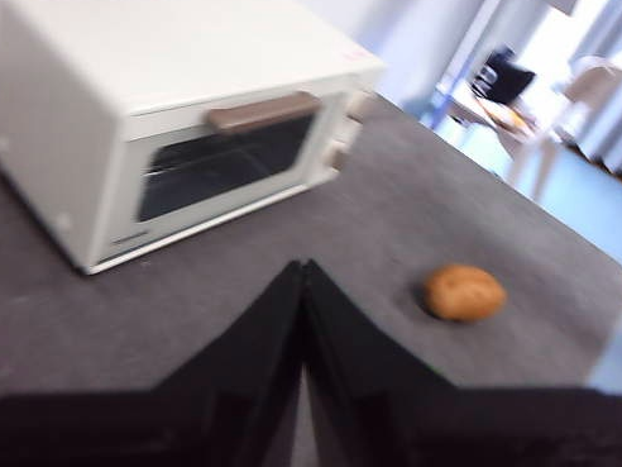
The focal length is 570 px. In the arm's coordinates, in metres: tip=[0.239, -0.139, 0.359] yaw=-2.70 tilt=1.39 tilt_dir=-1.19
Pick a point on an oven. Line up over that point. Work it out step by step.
Oven: at (180, 106)
Where the gripper would land: below the picture
Offset right in the picture ≈ -0.060 m
Offset up in the picture ≈ 0.326 m
Picture right, in the arm's axes = (cos(yaw), sin(yaw)) = (cos(-2.70), sin(-2.70)) = (-0.904, -0.427)
Picture up, in the arm's axes = (-sin(yaw), cos(yaw)) = (0.427, -0.904)
Move = offset right × picture right + offset up × picture up = -0.060 × (-0.904, -0.427) + 0.326 × (0.427, -0.904) = (0.193, -0.269) m
Target = tip + move = (0.239, -0.139) + (0.193, -0.269) = (0.432, -0.408) m
Distance to move = √(0.193² + (-0.269)²) = 0.331 m
Already lined up (within 0.02 m)? 0.331 ≥ 0.02, so no
